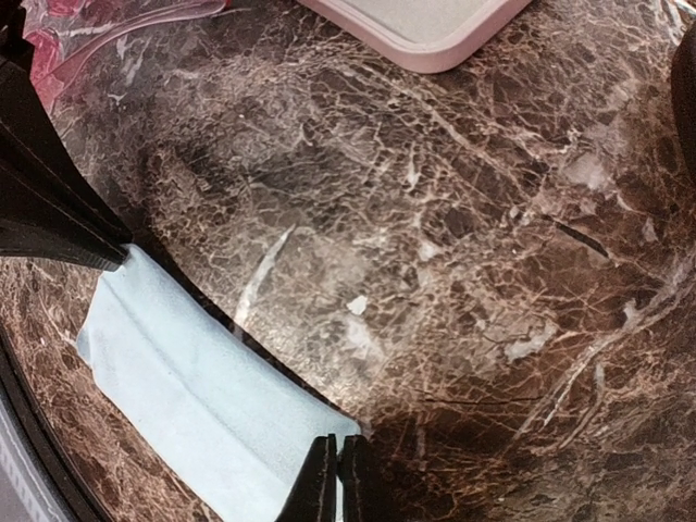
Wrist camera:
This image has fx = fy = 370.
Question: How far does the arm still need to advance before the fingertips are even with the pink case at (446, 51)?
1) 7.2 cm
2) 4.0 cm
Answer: 2

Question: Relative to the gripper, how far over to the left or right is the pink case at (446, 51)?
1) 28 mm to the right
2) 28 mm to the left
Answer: 1

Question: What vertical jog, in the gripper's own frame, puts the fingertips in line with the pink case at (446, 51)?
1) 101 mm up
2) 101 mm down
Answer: 1

